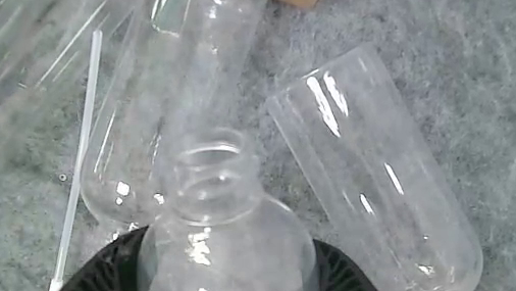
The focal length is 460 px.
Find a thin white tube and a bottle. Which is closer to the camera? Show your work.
Thin white tube: at (96, 41), depth ≈ 18.6 cm
Bottle: at (227, 276), depth ≈ 12.1 cm
Comparison: 12.1 < 18.6
Closer to the camera: bottle
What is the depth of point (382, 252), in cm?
19.0
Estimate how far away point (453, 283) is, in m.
0.189
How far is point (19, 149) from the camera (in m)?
0.186
